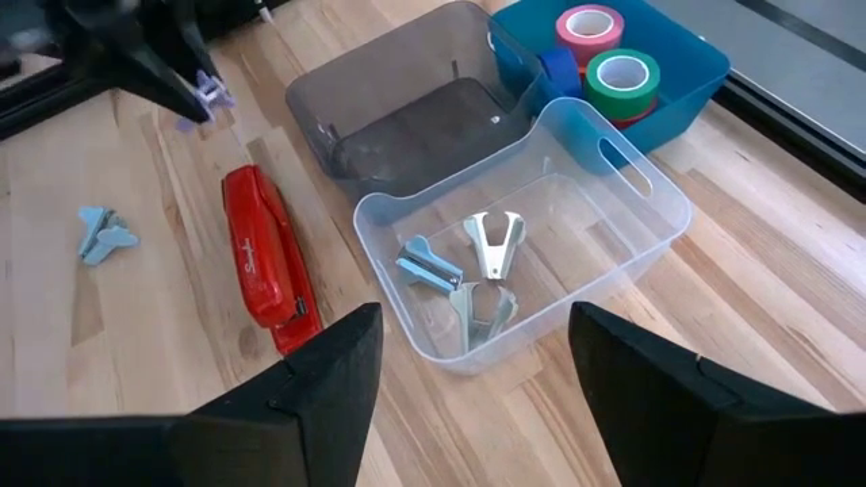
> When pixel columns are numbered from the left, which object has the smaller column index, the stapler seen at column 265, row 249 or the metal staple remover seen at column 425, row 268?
The stapler.
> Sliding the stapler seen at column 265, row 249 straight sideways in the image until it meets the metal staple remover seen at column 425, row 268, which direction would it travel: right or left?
Right.
